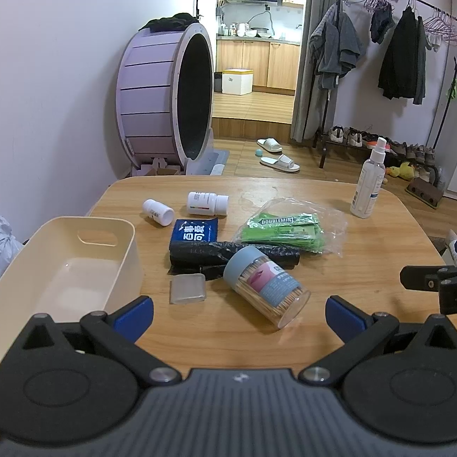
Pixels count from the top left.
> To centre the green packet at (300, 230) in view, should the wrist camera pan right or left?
Right
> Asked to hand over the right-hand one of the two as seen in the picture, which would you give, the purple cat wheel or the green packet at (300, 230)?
The green packet
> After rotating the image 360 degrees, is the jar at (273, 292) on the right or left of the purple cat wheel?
Right
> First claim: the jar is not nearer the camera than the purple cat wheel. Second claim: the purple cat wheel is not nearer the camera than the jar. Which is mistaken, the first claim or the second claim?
The first claim
